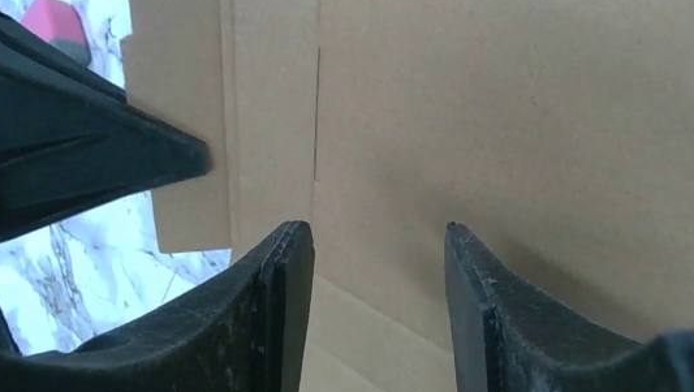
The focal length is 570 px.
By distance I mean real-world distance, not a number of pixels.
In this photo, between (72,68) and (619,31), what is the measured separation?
0.17 m

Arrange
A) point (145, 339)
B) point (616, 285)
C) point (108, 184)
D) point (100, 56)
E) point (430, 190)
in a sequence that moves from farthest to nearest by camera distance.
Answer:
1. point (100, 56)
2. point (108, 184)
3. point (430, 190)
4. point (616, 285)
5. point (145, 339)

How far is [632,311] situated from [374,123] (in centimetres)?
9.0

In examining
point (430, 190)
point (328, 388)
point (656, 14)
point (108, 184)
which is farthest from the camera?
point (328, 388)

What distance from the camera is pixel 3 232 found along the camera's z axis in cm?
18.9

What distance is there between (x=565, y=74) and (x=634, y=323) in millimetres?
64

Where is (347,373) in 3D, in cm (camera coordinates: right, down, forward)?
(0.1, 6.7, 22.0)

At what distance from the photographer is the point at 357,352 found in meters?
0.21

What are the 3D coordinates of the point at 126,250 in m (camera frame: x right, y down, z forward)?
(-0.120, 0.030, 0.326)

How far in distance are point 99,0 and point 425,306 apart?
28.8 centimetres

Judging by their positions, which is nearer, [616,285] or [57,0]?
[616,285]

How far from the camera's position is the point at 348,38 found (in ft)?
0.56

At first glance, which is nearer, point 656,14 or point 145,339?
point 145,339

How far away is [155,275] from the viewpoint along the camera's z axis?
0.31 metres

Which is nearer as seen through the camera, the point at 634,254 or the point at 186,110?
the point at 634,254

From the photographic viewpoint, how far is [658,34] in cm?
11.4

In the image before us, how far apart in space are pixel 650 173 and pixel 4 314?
42.8 cm

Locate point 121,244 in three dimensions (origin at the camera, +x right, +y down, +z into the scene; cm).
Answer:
(-12.5, 2.6, 32.9)

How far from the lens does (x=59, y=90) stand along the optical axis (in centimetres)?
17.7

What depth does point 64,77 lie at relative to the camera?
18.3cm

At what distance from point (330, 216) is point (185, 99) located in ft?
0.21

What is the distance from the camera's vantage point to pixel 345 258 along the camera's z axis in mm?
203

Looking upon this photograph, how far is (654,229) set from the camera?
0.13 m
